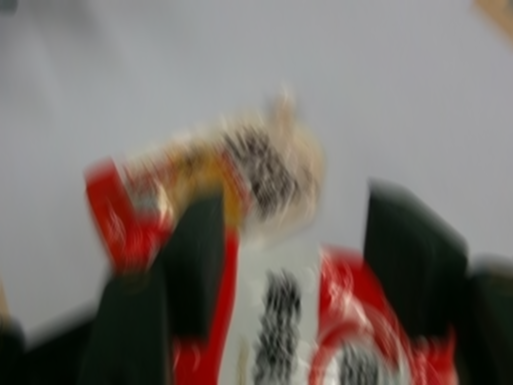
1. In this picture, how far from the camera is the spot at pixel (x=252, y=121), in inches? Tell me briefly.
About 10.6in from the camera.
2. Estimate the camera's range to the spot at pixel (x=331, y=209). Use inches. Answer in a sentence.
Its depth is about 9.9in.
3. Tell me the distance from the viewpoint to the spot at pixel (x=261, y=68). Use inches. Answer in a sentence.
It's roughly 11.9in from the lens.
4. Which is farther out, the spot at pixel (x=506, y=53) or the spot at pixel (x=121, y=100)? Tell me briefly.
The spot at pixel (x=506, y=53).
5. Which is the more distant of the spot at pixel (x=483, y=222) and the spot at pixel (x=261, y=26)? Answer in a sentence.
I think the spot at pixel (x=261, y=26).
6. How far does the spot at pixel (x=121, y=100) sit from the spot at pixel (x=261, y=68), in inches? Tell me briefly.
approx 4.7in
